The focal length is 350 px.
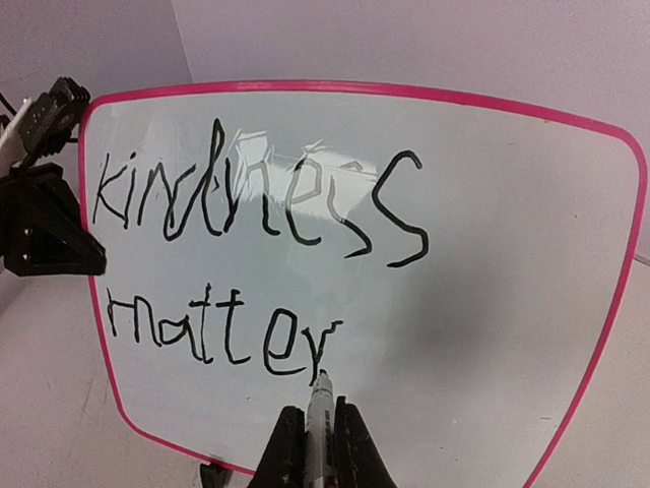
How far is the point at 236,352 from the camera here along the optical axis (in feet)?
0.686

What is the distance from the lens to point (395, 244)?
0.170 metres

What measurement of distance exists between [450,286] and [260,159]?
117mm

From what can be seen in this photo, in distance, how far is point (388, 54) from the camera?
17.32 inches

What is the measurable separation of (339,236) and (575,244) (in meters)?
0.126

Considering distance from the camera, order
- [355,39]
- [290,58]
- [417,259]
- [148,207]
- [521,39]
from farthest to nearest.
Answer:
[290,58], [355,39], [521,39], [148,207], [417,259]

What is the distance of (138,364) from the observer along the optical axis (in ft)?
0.771

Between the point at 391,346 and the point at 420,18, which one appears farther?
the point at 420,18

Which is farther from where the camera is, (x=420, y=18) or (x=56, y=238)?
(x=420, y=18)

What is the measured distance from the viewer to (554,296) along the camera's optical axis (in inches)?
6.18

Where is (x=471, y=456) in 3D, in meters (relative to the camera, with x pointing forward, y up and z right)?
(0.193, -0.145, 0.106)

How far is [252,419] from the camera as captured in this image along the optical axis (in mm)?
222

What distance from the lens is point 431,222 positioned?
16.3 centimetres

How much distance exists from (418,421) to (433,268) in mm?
101

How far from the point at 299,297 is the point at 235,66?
23.22 inches

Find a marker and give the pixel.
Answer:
(322, 394)

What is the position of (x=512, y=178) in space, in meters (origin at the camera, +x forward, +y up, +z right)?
(0.149, 0.032, 0.094)

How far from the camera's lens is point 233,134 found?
174 millimetres
